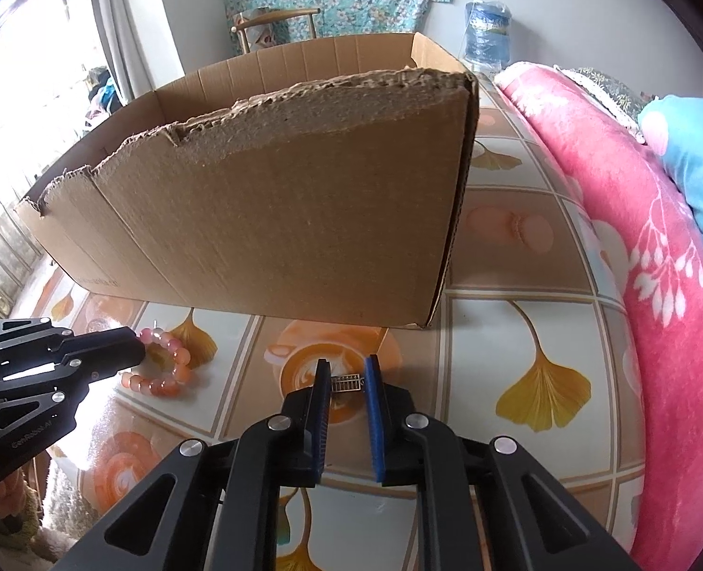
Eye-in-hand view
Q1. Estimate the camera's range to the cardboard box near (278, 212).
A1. About 0.090 m.

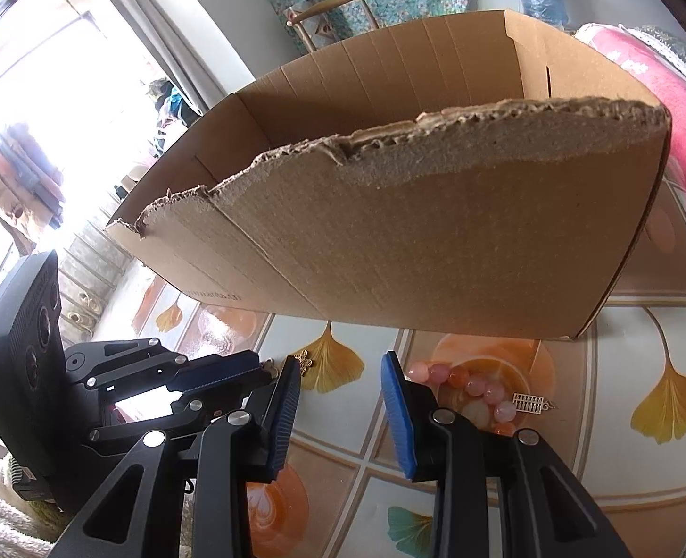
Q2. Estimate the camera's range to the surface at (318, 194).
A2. About 0.081 m.

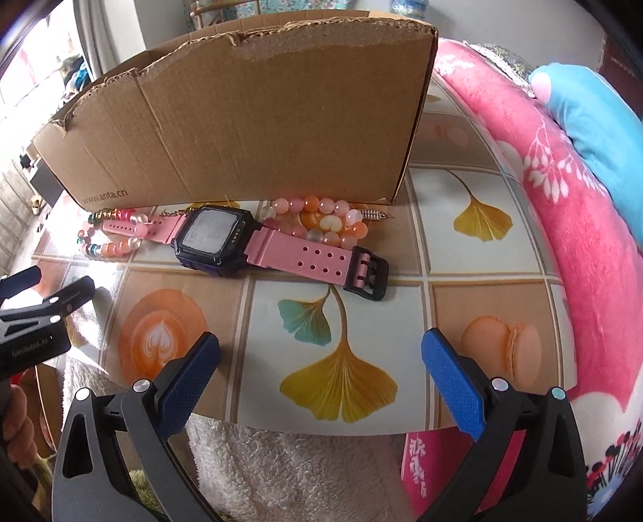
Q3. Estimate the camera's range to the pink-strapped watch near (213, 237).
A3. About 0.129 m.

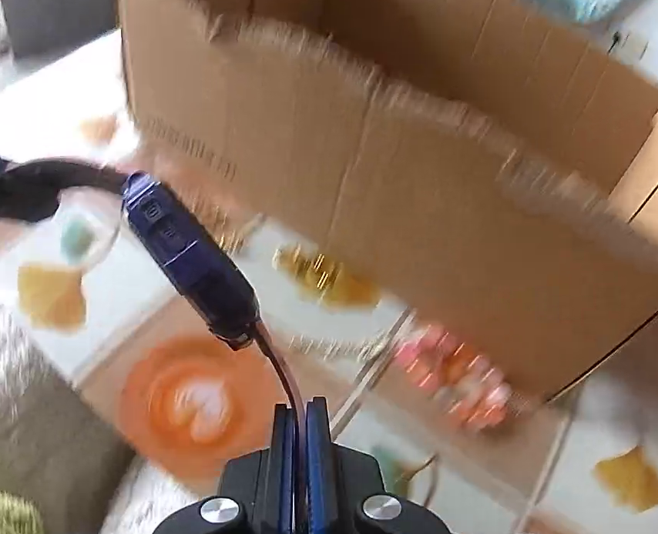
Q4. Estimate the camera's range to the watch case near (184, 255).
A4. About 0.113 m.

